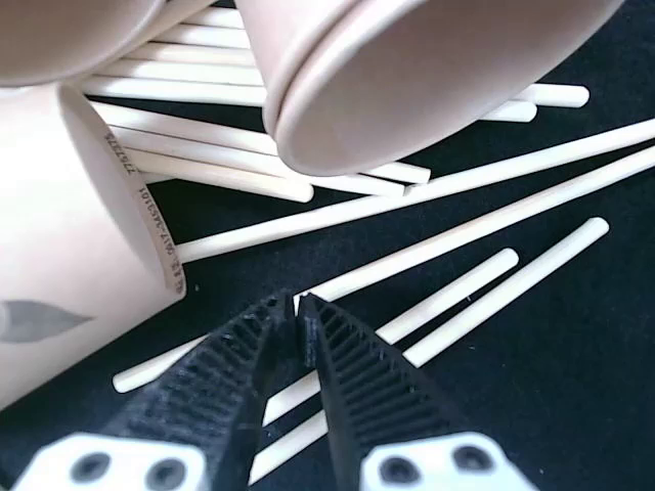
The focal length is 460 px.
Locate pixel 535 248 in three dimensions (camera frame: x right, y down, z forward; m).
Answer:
(0.068, 0.002, 0.147)

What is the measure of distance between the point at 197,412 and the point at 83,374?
0.073m

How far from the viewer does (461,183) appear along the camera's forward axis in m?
0.143

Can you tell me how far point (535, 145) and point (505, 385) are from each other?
76 mm

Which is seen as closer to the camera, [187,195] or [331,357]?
[331,357]

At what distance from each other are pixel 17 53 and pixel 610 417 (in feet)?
0.706

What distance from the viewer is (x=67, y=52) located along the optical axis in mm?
140

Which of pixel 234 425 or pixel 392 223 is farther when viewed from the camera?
pixel 392 223

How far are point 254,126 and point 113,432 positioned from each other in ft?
0.312

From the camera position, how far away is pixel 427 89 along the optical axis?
143 mm

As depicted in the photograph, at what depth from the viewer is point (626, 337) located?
0.148m

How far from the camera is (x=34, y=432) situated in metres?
0.142

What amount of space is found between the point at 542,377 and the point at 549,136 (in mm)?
76

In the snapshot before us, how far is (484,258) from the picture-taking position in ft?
0.478

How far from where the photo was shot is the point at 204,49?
5.66 inches

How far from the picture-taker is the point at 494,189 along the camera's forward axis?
14.6cm

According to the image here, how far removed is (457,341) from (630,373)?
2.22 inches

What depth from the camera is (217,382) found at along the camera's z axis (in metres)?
0.096

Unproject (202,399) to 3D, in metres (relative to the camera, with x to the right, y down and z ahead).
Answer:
(-0.024, 0.032, 0.092)

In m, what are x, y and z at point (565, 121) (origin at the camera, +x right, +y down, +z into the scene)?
(0.077, -0.038, 0.148)

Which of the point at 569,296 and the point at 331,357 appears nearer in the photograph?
the point at 331,357
